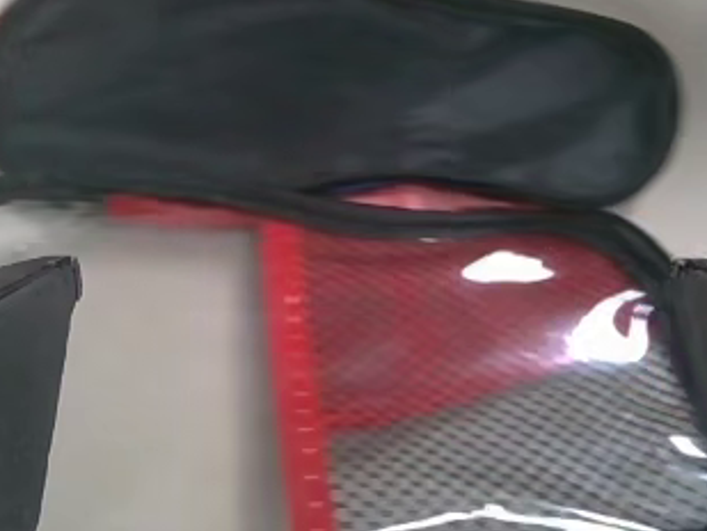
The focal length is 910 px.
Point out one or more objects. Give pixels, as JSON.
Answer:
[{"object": "mesh pocket", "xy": [488, 369]}]

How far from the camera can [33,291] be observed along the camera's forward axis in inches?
3.54

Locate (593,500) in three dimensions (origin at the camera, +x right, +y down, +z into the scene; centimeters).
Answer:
(5.2, 5.1, 20.4)

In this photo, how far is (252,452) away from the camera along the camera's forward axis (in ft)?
0.753

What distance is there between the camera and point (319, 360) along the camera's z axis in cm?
23.4

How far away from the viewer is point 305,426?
0.219 meters

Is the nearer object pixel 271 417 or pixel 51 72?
pixel 271 417

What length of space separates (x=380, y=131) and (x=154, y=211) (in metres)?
0.079

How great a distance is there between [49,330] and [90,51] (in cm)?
27.4

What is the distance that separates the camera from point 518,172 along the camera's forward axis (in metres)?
0.279

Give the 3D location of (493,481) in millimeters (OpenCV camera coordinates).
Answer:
(31, 48, 208)

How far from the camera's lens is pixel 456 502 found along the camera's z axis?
20.3 centimetres

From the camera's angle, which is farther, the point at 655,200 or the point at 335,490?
the point at 655,200

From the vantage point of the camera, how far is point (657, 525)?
0.200 metres

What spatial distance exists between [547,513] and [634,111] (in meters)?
0.153

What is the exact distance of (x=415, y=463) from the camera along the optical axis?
8.32 inches

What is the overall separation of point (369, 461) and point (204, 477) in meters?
0.044
